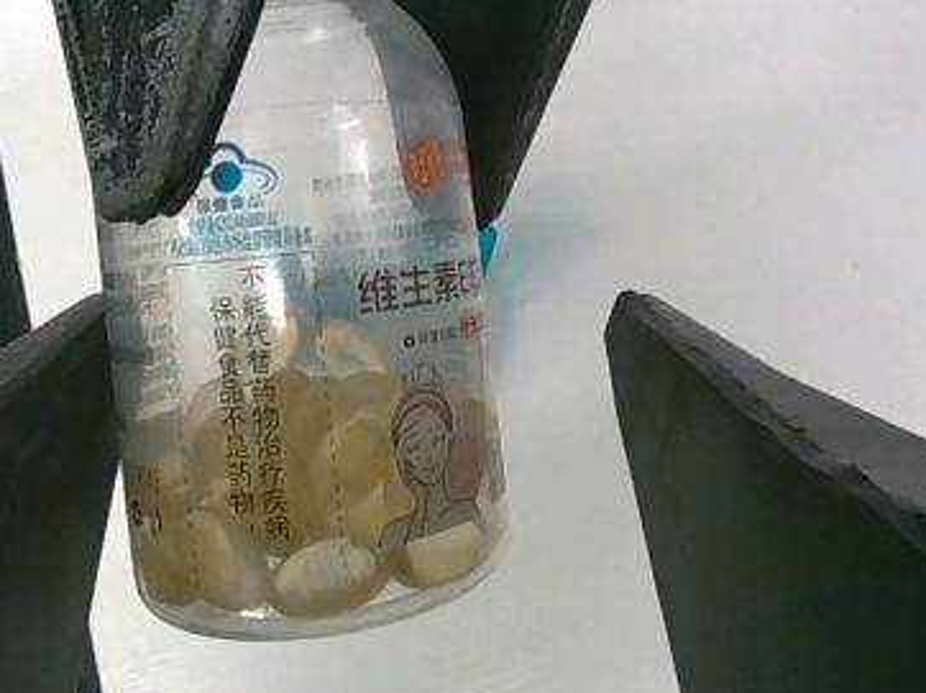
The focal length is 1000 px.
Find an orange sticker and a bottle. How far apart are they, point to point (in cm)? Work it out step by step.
Orange sticker: at (423, 157), depth ≈ 12.5 cm
Bottle: at (298, 323), depth ≈ 11.4 cm
Offset across the image ≈ 2.4 cm
Depth offset = 12.5 - 11.4 = 1.1 cm
Distance = √(offset across the image² + depth offset²) = √(2.4² + 1.1²) = 2.6 cm
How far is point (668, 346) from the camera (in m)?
0.123
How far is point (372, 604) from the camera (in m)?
0.115
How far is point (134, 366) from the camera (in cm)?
12.1
